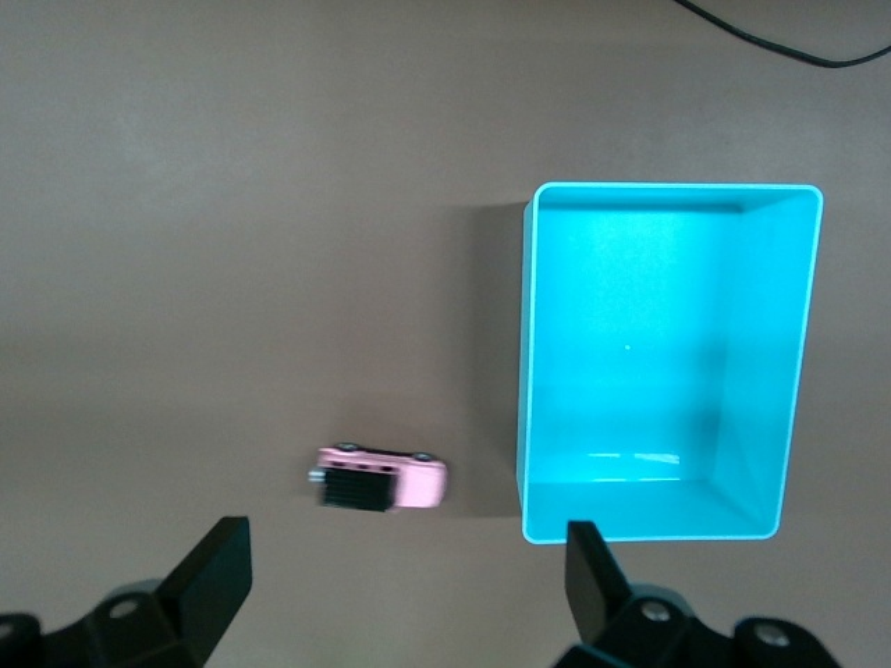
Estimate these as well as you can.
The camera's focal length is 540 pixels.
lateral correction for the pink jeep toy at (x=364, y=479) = left
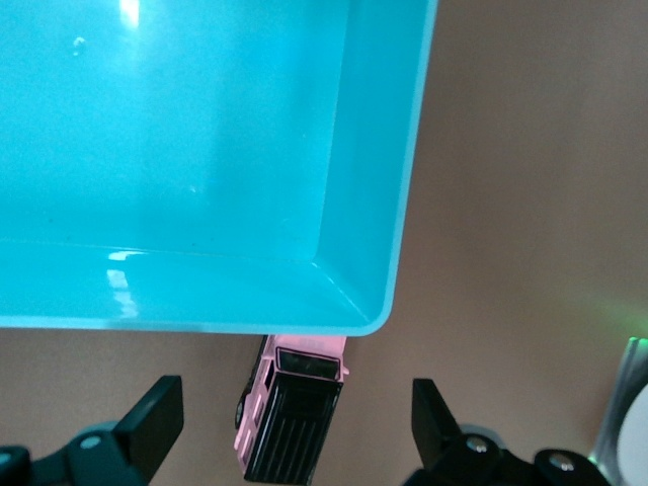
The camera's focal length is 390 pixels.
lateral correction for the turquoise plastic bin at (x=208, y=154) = left
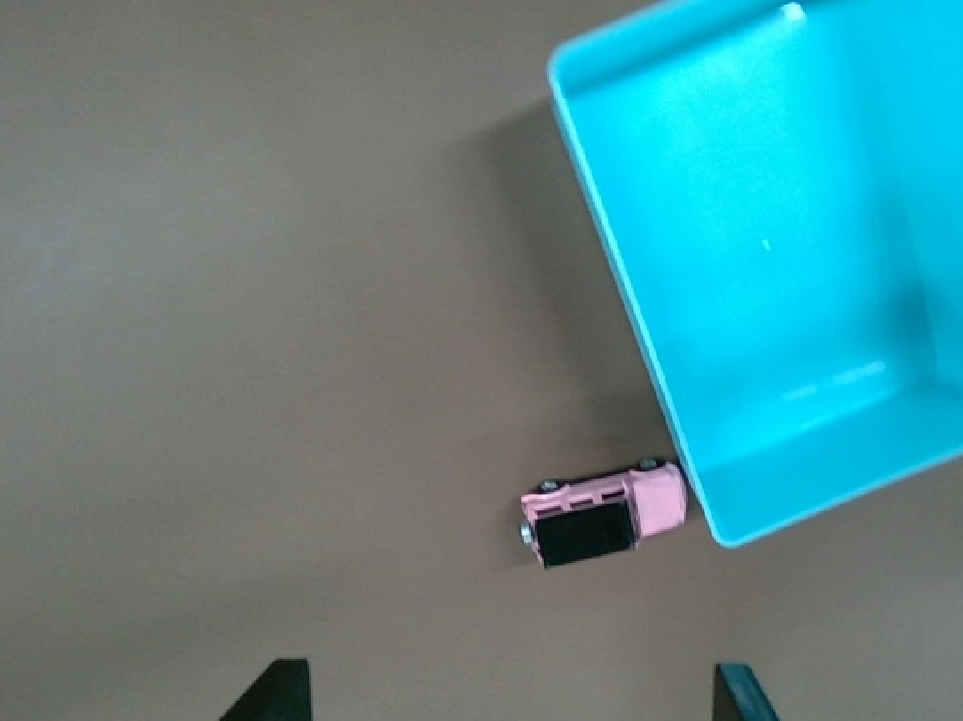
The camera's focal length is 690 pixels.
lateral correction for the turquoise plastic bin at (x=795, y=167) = right
